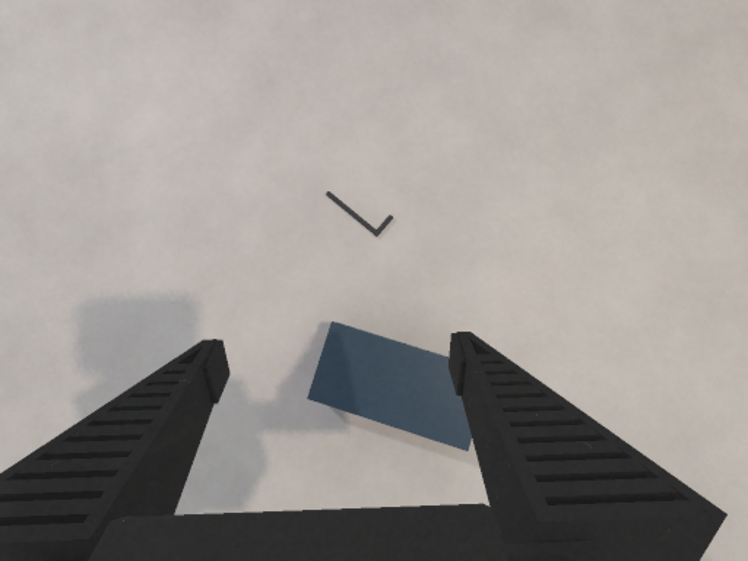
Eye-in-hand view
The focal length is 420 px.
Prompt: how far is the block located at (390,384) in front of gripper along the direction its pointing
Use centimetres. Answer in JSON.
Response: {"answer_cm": 8.7}

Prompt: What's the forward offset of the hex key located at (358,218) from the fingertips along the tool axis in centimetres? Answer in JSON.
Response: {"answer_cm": 17.1}

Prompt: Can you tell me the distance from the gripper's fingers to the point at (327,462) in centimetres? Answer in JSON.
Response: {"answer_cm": 17.3}

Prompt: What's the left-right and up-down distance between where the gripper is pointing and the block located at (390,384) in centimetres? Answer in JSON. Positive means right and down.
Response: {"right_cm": 2.5, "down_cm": 9.2}

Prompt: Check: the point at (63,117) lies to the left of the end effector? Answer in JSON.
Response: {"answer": true}

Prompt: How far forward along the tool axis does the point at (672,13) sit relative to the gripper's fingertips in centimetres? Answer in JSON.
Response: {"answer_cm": 24.7}

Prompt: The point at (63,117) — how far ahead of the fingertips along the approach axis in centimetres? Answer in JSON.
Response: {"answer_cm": 23.5}

